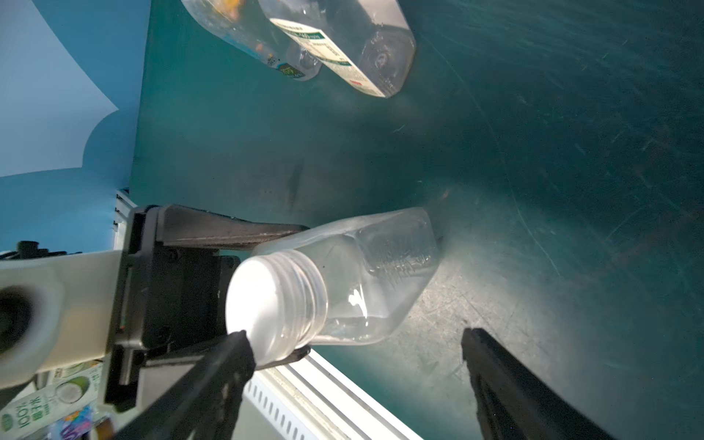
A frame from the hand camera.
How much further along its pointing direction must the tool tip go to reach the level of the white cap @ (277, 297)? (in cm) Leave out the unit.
0.6
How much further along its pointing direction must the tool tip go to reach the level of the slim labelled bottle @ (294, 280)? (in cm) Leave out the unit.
1.3
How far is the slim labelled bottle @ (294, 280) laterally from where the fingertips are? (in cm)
left: 2.4
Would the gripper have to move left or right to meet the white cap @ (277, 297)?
left
